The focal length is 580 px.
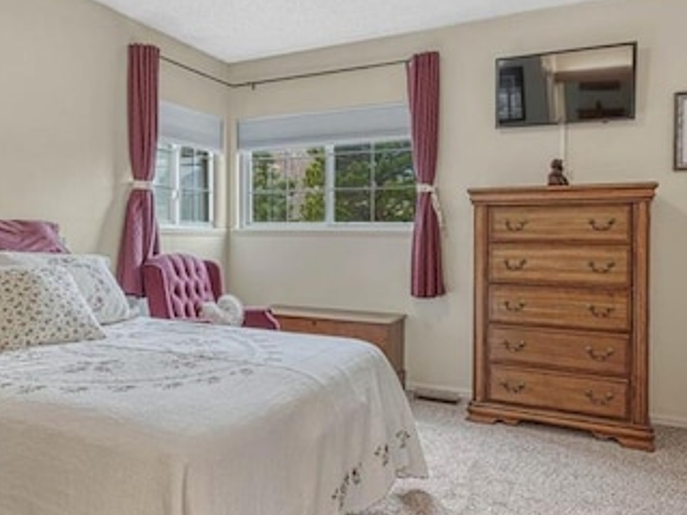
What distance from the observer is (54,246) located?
9.56ft

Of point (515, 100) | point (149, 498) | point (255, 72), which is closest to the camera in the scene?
point (149, 498)

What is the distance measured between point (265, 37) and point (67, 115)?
5.23ft

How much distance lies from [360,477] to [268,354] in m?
0.54

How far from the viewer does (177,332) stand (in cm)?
253

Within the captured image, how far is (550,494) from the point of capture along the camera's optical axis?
2.67 metres

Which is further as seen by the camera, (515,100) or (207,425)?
(515,100)

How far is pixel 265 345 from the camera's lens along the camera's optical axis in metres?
2.26

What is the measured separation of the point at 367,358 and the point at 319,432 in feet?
1.67

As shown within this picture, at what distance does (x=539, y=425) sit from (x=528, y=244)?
105 centimetres

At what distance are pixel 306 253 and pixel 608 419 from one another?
2.28m

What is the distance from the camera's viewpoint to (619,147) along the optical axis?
12.2 feet

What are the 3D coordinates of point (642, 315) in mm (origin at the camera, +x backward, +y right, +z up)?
(-3234, 1538, -295)

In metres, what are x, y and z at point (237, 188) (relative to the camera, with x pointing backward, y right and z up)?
(-4.75, -0.91, 0.58)

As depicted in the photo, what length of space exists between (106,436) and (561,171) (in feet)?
10.3

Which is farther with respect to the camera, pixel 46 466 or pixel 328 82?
pixel 328 82

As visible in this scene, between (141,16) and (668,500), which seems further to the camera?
(141,16)

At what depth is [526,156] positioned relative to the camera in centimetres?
390

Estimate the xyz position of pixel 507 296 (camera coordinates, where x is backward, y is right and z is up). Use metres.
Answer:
(-3.50, 0.93, -0.22)

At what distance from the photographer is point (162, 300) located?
335cm

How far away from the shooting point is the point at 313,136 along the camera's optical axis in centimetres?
450

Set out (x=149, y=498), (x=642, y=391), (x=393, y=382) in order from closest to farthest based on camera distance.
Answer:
(x=149, y=498)
(x=393, y=382)
(x=642, y=391)

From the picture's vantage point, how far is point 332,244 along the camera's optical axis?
14.6ft
